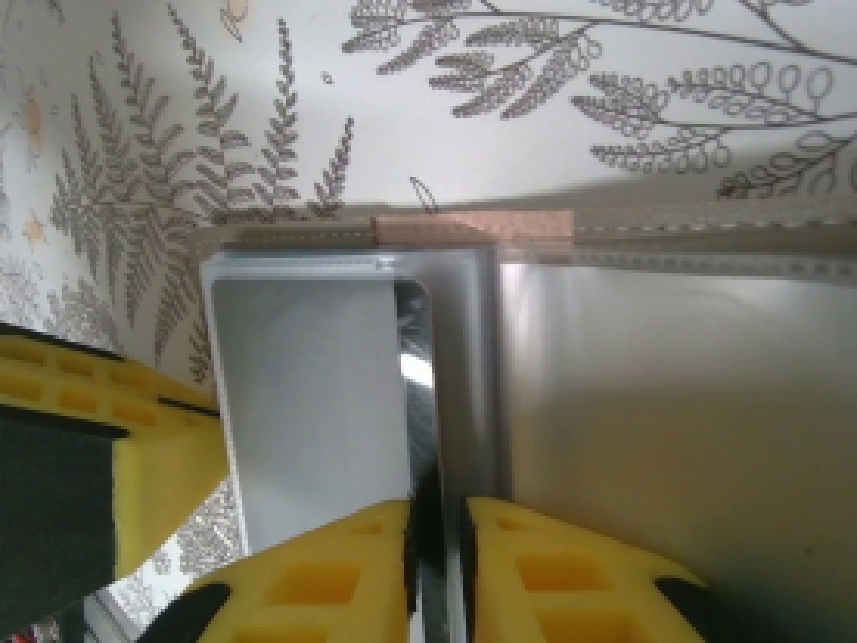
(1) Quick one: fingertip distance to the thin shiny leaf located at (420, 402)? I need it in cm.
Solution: 2.3
